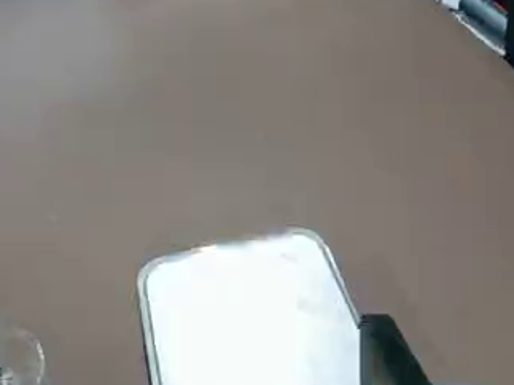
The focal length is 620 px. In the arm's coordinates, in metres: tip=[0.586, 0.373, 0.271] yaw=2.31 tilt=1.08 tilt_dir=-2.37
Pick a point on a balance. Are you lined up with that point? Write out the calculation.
Balance: pixel (247, 357)
Where the gripper would land if lowered vertically: below the image
Gap right in the image ≈ 0.011 m
Gap up in the image ≈ 0.134 m
Image right, in the arm's axes = (cos(yaw), sin(yaw)) = (cos(2.31), sin(2.31)) = (-0.674, 0.739)
Image up, in the arm's axes = (-sin(yaw), cos(yaw)) = (-0.739, -0.674)
Move = gap right × image right + gap up × image up = 0.011 × (-0.674, 0.739) + 0.134 × (-0.739, -0.674) = (-0.106, -0.082) m
Goal = tip + move = (0.586, 0.373) + (-0.106, -0.082) = (0.480, 0.291) m
Distance to move = √((-0.106)² + (-0.082)²) = 0.134 m
Lined up (within 0.02 m)? 0.134 ≥ 0.02, so no
